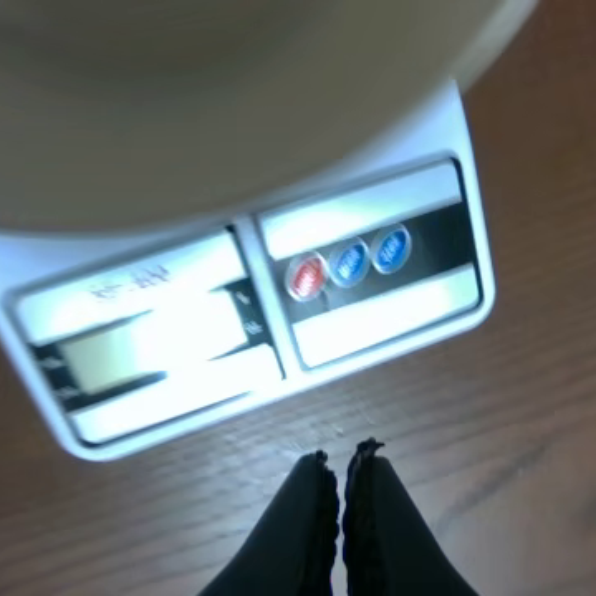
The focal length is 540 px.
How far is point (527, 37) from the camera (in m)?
0.19
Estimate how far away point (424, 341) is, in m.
0.19
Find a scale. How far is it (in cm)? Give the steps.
Location: (179, 323)
Endpoints: (5, 349), (483, 214)
Span in pixels = sqrt((483 - 5)^2 + (349 - 214)^2) = 497 px
True span ≈ 15.0 cm
Depth = focal length * true span / span in pixels = 540 * 15.0 / 497 = 16.3 cm
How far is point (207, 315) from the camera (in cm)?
16.4
